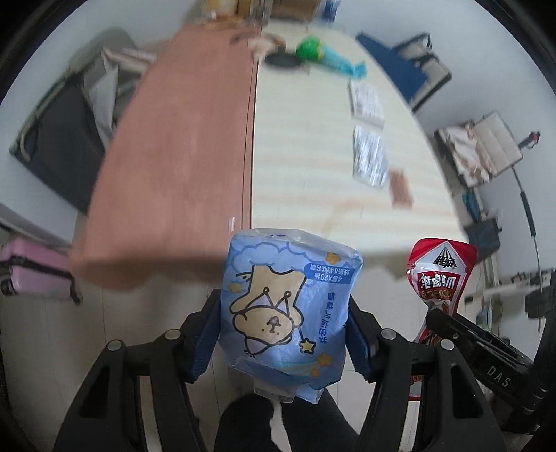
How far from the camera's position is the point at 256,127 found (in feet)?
1.085

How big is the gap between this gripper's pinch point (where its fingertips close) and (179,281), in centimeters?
18.2

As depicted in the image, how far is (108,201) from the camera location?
0.254 metres

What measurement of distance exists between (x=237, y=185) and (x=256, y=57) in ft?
1.295

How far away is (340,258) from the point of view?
0.092m

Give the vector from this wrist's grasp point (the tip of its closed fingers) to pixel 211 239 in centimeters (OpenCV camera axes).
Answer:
(-8.9, -3.1, 14.0)

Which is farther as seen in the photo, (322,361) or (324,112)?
(324,112)

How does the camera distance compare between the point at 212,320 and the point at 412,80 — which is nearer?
the point at 212,320

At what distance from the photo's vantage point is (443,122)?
4.129ft

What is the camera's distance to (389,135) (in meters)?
0.390

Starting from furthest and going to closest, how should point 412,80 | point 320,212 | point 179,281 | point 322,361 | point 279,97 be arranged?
point 412,80, point 279,97, point 320,212, point 179,281, point 322,361

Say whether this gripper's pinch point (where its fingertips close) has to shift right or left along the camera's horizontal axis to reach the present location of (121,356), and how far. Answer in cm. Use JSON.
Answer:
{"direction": "left", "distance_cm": 6.1}

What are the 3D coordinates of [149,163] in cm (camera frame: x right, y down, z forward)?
(-20.9, -11.7, 28.2)

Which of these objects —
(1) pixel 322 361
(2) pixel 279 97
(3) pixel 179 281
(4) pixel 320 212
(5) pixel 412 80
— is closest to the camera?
(1) pixel 322 361

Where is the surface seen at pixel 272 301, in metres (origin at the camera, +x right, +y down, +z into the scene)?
(-0.003, 0.030, 0.094)

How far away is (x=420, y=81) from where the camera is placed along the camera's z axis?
2.144 feet

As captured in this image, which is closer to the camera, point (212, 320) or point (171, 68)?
point (212, 320)

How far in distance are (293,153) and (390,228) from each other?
20.5cm

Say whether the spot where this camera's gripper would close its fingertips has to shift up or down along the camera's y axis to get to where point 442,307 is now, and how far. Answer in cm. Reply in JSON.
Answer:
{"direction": "down", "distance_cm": 3.7}

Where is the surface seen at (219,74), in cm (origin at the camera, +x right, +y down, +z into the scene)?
(-13.4, -36.5, 36.2)

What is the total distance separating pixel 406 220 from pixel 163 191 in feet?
1.332

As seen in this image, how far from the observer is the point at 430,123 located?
4.356 feet

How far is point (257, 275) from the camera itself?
0.097 meters

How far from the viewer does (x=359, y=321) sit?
8.7 cm

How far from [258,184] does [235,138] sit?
0.095m

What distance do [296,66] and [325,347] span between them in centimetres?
56.8

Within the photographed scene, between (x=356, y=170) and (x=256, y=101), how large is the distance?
0.229 metres
